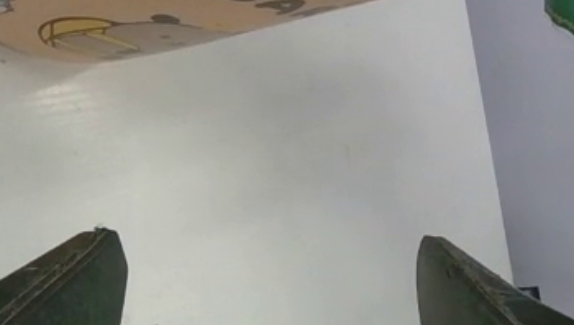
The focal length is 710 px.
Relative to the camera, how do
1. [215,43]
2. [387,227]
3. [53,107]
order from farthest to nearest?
[387,227] → [215,43] → [53,107]

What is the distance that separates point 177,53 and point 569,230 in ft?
1.941

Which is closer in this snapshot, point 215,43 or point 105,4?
point 105,4

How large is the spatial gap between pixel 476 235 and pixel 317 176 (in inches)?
11.60

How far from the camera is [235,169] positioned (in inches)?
18.91

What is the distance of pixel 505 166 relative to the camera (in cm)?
87.3

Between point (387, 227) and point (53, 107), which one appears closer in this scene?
point (53, 107)

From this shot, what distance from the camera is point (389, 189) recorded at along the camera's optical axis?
0.635m

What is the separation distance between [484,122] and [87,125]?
55.0cm

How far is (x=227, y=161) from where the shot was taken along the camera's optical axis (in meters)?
0.475

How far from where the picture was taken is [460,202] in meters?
0.747

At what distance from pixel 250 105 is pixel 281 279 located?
125mm

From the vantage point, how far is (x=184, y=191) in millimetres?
442

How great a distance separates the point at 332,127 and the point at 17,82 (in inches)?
10.91

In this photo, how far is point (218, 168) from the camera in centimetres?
46.7

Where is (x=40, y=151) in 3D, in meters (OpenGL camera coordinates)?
(-0.127, 0.005, -0.366)

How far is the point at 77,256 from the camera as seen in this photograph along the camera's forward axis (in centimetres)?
12.2

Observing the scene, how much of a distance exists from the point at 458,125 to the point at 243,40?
1.134 feet

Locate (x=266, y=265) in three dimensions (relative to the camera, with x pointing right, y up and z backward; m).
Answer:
(-0.014, -0.071, -0.494)

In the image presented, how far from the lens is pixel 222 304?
0.457 m

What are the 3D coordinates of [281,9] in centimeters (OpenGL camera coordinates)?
(-0.2, 5.8, -26.8)

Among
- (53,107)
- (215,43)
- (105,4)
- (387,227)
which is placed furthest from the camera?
(387,227)

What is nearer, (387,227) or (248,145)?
(248,145)
